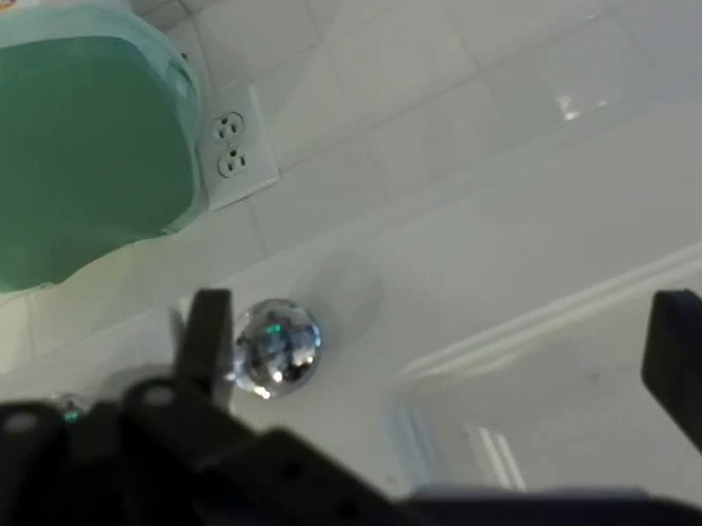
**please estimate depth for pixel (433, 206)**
I'd estimate 25.5 cm.

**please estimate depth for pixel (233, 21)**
I'd estimate 72.3 cm.

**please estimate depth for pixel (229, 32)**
I'd estimate 71.8 cm.

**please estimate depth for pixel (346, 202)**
I'd estimate 61.1 cm.

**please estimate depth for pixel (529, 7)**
I'd estimate 63.1 cm.

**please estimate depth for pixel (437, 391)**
I'd estimate 23.6 cm.

